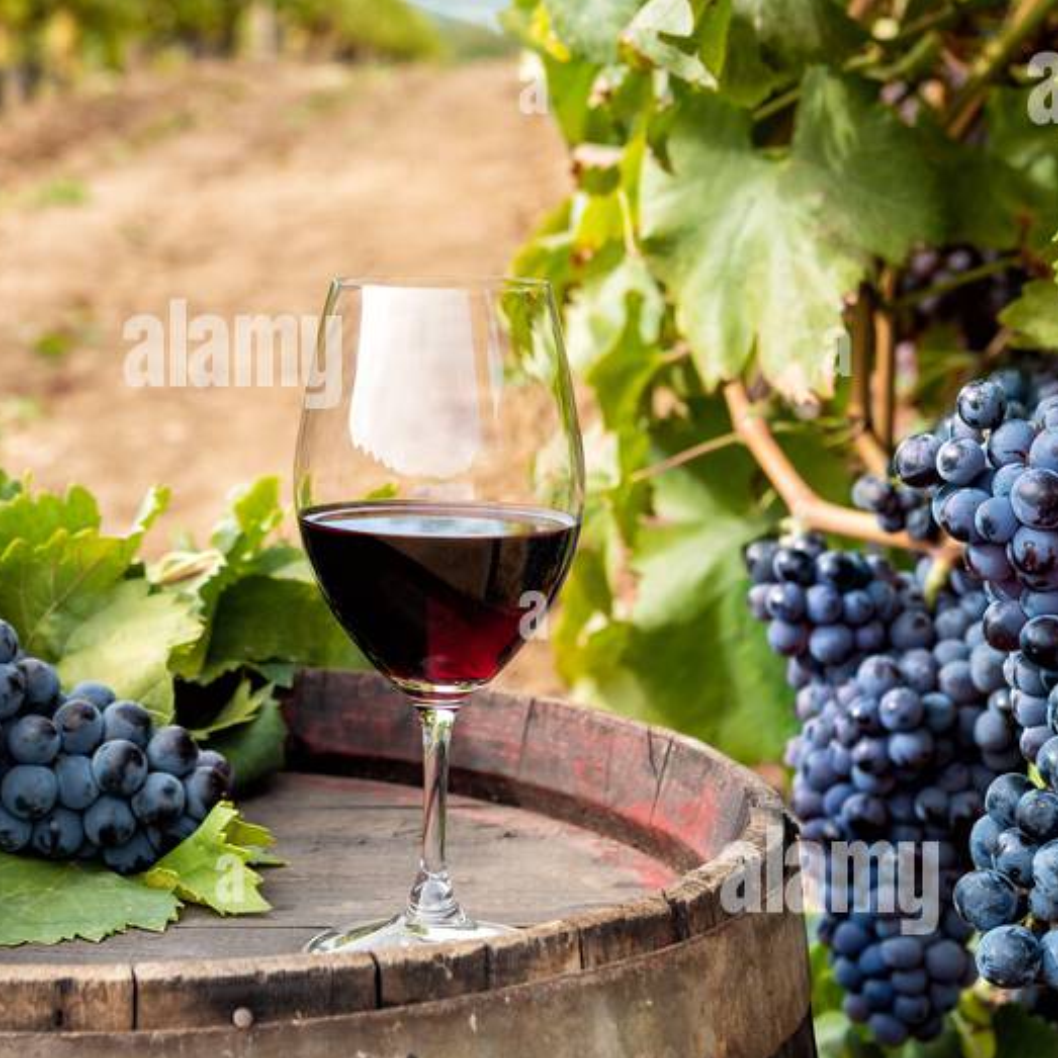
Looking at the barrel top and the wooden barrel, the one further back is the barrel top.
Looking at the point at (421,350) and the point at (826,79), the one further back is the point at (826,79).
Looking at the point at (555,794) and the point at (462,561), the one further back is the point at (555,794).
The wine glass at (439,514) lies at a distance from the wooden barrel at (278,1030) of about 167 mm.
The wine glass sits 948 mm from the camera.
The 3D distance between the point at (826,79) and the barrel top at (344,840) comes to 325 mm.
